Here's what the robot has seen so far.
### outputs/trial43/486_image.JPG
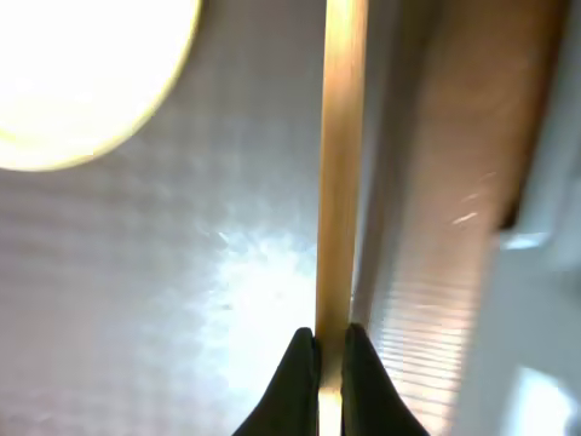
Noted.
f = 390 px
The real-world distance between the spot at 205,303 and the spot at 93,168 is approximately 3.5 in.
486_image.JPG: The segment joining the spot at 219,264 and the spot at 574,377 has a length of 7.4 in.
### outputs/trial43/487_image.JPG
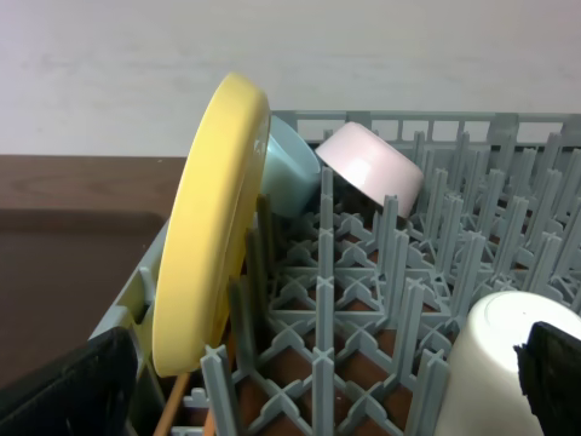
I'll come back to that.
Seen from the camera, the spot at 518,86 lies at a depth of 20.6 in.
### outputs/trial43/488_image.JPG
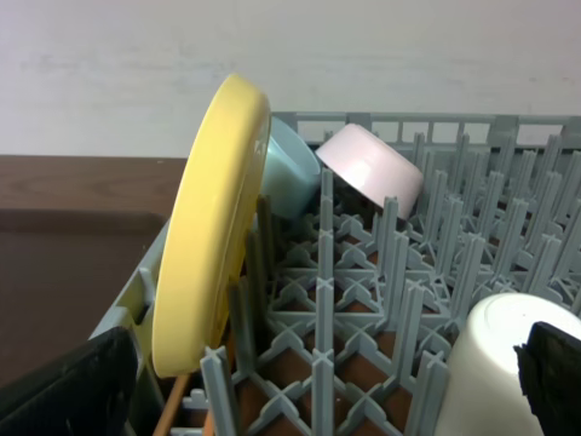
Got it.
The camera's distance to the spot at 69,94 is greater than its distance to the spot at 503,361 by 16.9 in.
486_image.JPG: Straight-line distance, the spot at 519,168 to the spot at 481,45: 2.2 in.
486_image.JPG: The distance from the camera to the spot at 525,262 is 6.9 in.
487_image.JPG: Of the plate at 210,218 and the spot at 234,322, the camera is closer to the plate at 210,218.
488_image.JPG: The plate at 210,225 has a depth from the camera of 6.8 in.
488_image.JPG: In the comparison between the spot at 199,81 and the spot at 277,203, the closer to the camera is the spot at 277,203.
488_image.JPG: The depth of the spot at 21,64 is 22.9 in.
